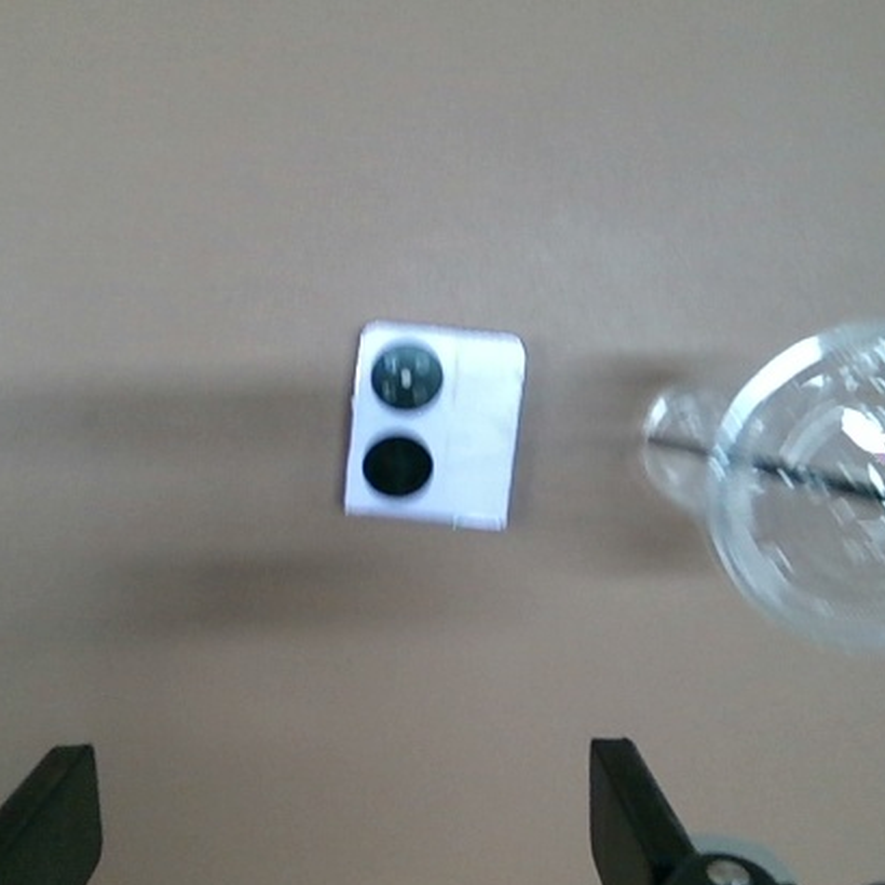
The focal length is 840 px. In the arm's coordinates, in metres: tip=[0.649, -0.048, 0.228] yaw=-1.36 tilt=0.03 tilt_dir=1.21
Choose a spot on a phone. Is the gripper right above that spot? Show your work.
Phone: at (434, 424)
Spot straight below the gripper: (386, 528)
Offset right in the picture ≈ 0.024 m
Offset up in the picture ≈ 0.049 m
Picture right, in the arm's axes = (cos(yaw), sin(yaw)) = (cos(-1.36), sin(-1.36)) = (0.209, -0.978)
Picture up, in the arm's axes = (-sin(yaw), cos(yaw)) = (0.978, 0.209)
Move = offset right × picture right + offset up × picture up = 0.024 × (0.209, -0.978) + 0.049 × (0.978, 0.209) = (0.053, -0.013) m
New position = tip + move = (0.649, -0.048) + (0.053, -0.013) = (0.702, -0.061) m
Distance to move = √(0.053² + (-0.013)²) = 0.055 m
Lined up (within 0.02 m)? 0.055 ≥ 0.02, so no
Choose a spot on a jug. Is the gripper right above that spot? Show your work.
Jug: at (870, 482)
Spot straight below the gripper: (386, 528)
Offset right in the picture ≈ 0.155 m
Offset up in the picture ≈ 0.038 m
Picture right, in the arm's axes = (cos(yaw), sin(yaw)) = (cos(-1.36), sin(-1.36)) = (0.209, -0.978)
Picture up, in the arm's axes = (-sin(yaw), cos(yaw)) = (0.978, 0.209)
Move = offset right × picture right + offset up × picture up = 0.155 × (0.209, -0.978) + 0.038 × (0.978, 0.209) = (0.070, -0.144) m
New position = tip + move = (0.649, -0.048) + (0.070, -0.144) = (0.719, -0.192) m
Distance to move = √(0.070² + (-0.144)²) = 0.160 m
Lined up (within 0.02 m)? 0.160 ≥ 0.02, so no
